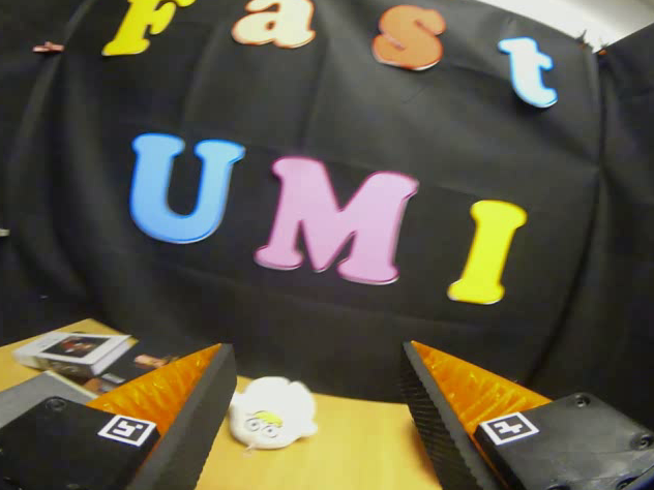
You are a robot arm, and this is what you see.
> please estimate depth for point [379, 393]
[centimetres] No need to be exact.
91
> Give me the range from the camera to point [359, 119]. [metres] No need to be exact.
0.81
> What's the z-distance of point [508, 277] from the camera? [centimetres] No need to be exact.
87
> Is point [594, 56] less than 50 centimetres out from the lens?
no
